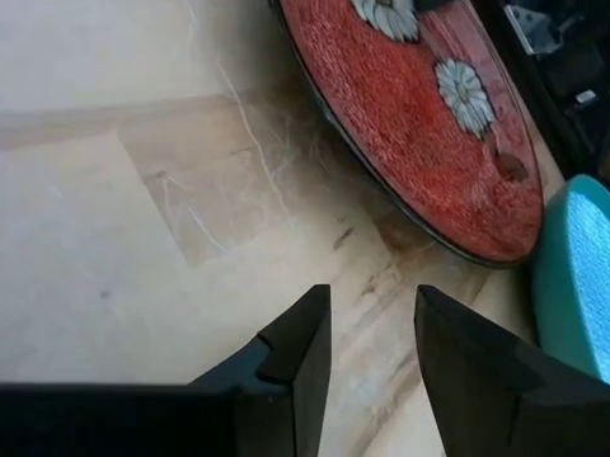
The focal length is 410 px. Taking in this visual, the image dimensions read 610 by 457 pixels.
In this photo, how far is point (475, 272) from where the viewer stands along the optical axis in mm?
220

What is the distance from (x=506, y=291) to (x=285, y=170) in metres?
0.161

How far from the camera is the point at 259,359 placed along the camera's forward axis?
0.216ft

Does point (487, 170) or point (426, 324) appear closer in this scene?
point (426, 324)

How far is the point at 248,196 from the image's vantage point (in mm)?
139

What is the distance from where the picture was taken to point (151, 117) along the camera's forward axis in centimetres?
12.5

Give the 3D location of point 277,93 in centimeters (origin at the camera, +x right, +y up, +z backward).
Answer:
(-1.1, 5.4, -16.4)

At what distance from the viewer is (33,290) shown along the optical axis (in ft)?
0.303

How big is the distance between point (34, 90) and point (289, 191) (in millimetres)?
80

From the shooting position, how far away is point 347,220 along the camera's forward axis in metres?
0.167

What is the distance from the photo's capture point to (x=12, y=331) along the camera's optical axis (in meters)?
0.088

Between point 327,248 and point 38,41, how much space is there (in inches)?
4.19

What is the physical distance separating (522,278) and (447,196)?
9.6 cm

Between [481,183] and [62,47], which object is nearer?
[62,47]

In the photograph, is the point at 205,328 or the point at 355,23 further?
the point at 355,23

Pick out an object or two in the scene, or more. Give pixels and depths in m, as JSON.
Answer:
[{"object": "bare wooden tabletop", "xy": [66, 229], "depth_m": 0.101}]

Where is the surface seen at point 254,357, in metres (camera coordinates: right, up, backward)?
(-0.008, -0.021, -0.067)

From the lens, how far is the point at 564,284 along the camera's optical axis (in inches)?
8.06
